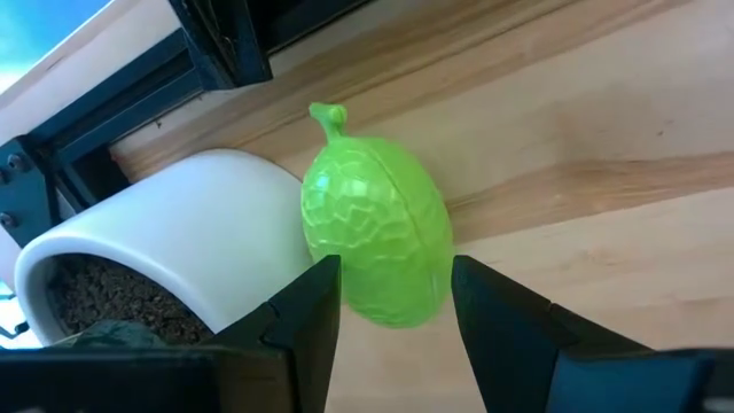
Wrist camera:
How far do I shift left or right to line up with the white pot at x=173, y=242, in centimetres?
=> left: 6.7 cm
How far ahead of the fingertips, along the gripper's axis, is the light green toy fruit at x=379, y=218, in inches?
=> 0.3 in
